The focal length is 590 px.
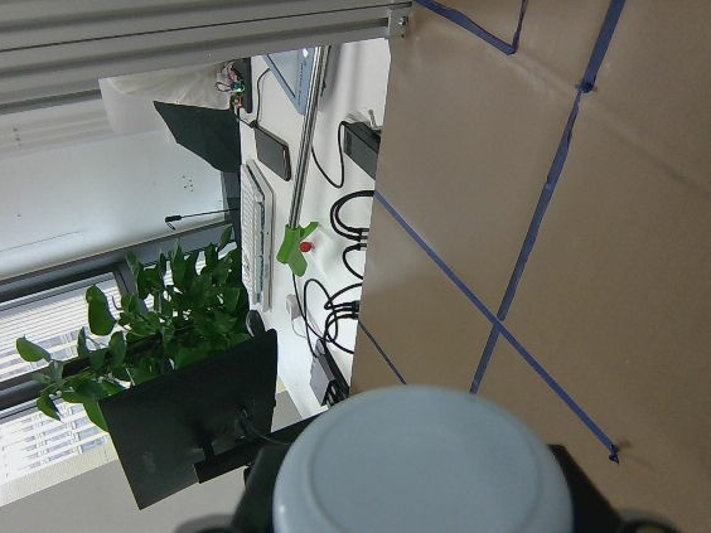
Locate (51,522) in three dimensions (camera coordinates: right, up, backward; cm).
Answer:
(-120.0, -100.9, -233.4)

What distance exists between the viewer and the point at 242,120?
1.286m

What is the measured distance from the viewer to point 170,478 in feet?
3.926

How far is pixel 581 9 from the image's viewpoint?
38.8cm

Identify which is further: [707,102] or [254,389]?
[254,389]

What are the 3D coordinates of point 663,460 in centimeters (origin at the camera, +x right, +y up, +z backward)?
(23.5, -14.8, -44.2)

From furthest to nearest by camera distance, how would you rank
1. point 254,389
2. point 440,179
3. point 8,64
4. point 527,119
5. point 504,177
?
point 254,389 > point 440,179 > point 504,177 > point 527,119 > point 8,64

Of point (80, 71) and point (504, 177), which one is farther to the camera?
point (504, 177)

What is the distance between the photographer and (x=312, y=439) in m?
0.128

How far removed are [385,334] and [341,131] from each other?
1.046 ft

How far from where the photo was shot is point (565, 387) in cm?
51.6

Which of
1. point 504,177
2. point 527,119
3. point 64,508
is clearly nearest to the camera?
point 527,119

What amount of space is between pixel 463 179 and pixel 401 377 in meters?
0.349

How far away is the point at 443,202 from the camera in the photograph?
0.595 metres

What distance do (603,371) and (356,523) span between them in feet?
1.355

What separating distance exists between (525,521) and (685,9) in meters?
0.334

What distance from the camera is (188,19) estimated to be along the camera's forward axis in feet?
1.452

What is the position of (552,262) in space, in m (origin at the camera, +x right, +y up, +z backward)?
(0.164, 0.003, -0.483)

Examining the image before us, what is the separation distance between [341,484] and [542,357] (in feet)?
1.479

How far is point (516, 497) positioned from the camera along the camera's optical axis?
112mm

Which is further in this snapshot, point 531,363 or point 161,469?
point 161,469

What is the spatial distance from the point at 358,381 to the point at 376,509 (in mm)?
851

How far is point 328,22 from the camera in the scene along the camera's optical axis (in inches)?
19.68
